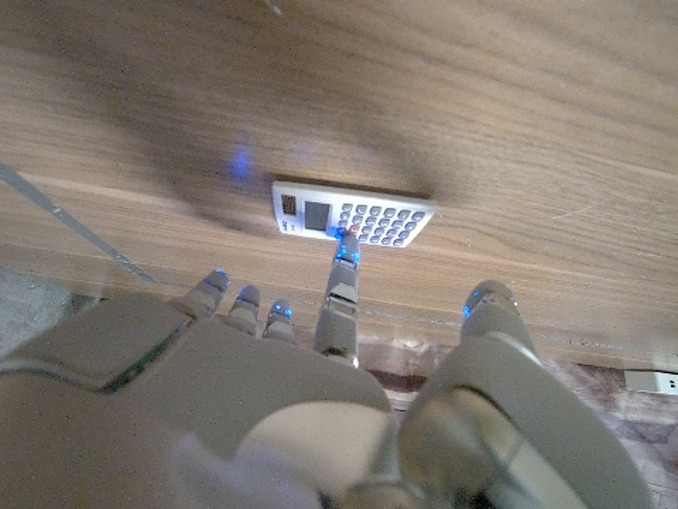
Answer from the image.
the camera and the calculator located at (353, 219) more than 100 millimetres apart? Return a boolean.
true

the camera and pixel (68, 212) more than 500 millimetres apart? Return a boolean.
false

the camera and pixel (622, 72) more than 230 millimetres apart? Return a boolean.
false

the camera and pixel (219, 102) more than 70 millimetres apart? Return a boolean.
true

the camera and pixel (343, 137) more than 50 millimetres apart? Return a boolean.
true

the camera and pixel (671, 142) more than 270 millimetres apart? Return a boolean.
false

